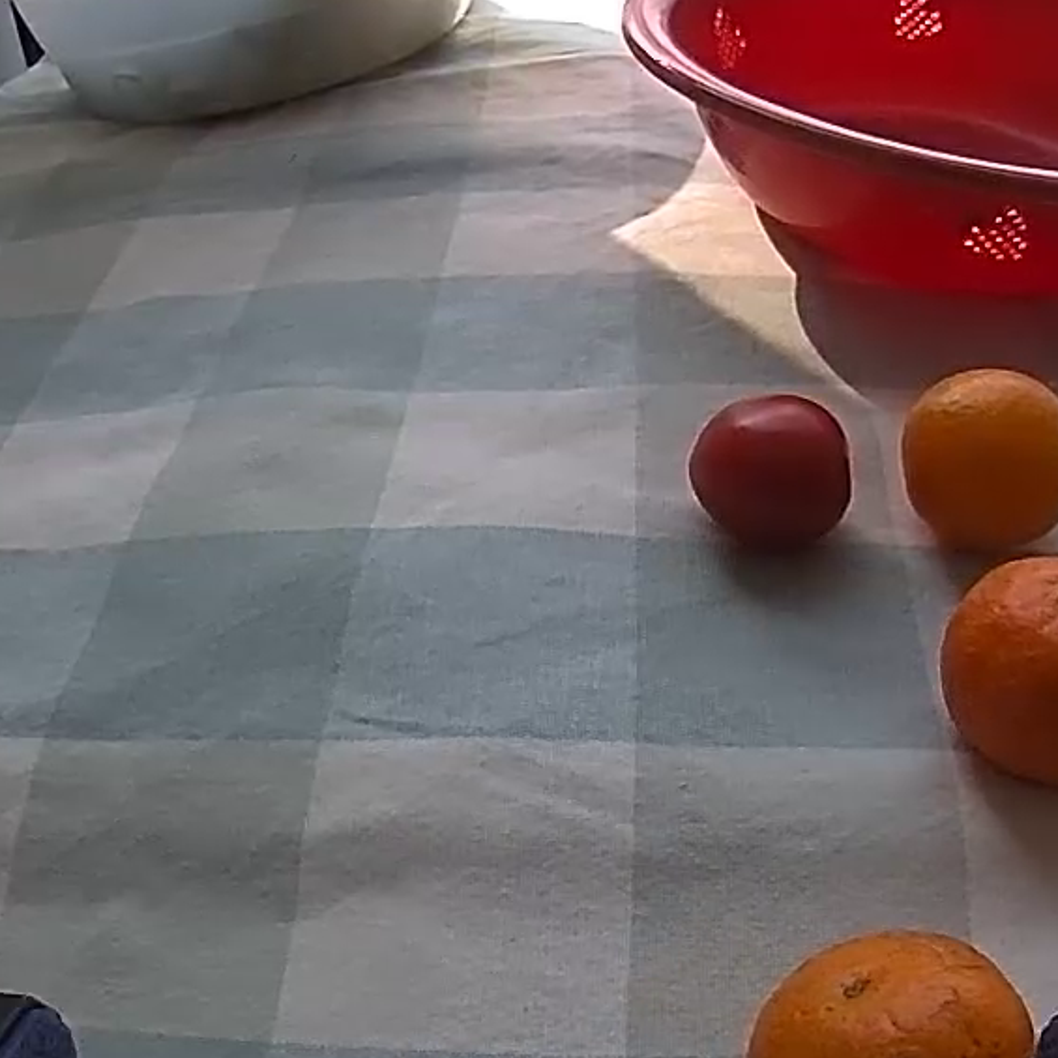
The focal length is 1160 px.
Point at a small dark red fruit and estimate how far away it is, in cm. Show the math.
Position in the image: (770, 463)
Edge pixels: (690, 471), (851, 471)
Span in pixels = 851 − 690 = 161 px
Actual span ≈ 3.1 cm
Distance = focal length × actual span ÷ span in pixels = 1160 × 3.1 ÷ 161 = 22.3 cm
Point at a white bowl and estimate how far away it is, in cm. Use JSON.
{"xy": [261, 8], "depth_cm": 35.4}
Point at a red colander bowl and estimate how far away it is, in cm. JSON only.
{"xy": [946, 117], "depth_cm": 35.9}
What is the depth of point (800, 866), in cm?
18.1
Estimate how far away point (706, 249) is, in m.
0.309
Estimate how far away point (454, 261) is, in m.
0.311
